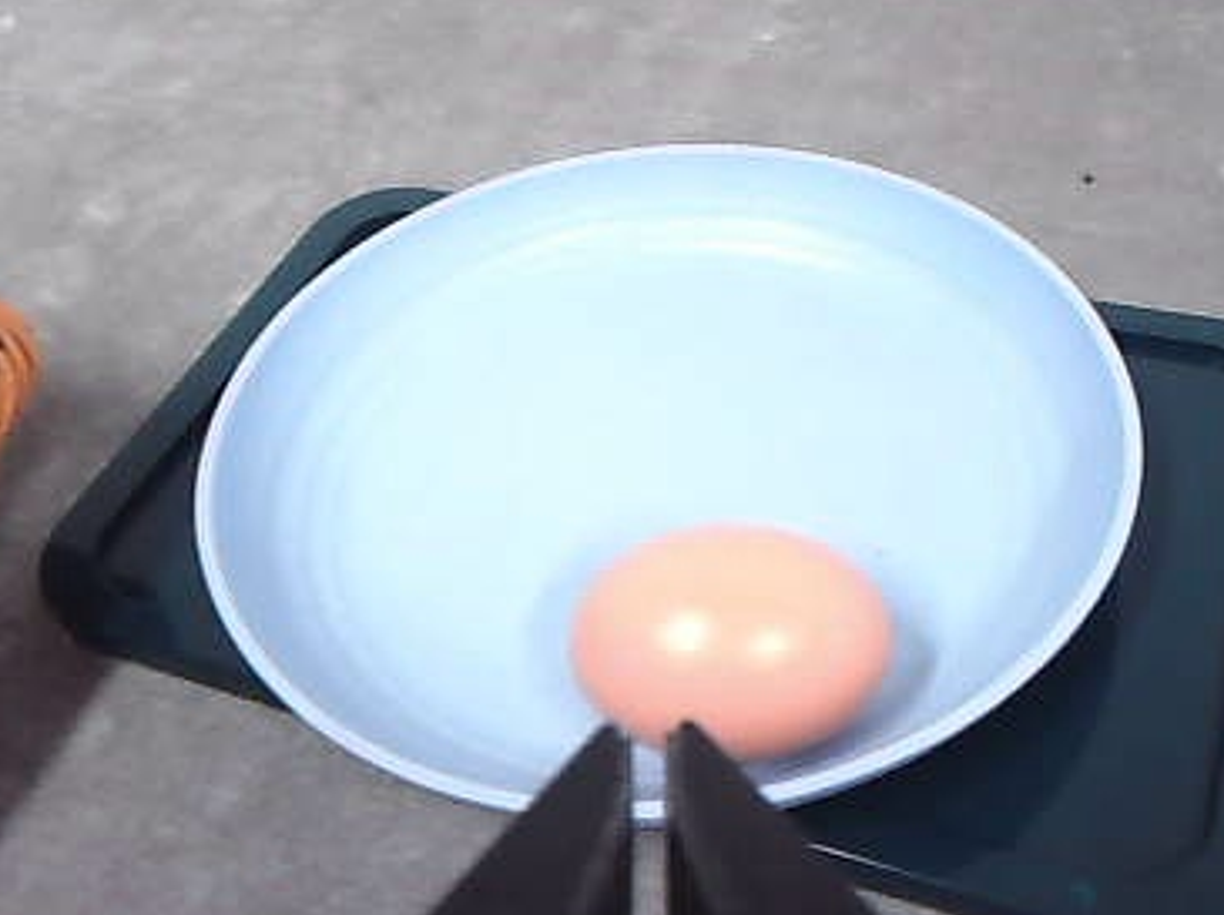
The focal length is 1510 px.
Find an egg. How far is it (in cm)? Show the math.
Location: (742, 635)
Edges: (571, 640), (890, 640)
Apparent size = 890 - 571 = 319 px
True size ~ 5.8 cm
Distance = focal length * true size / apparent size = 1510 * 5.8 / 319 = 27.5 cm
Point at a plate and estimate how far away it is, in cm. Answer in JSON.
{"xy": [608, 350], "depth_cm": 37.6}
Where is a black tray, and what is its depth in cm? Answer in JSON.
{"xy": [1101, 819], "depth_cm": 27.9}
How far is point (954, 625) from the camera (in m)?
0.30
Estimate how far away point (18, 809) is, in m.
0.31
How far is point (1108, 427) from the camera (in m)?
0.32
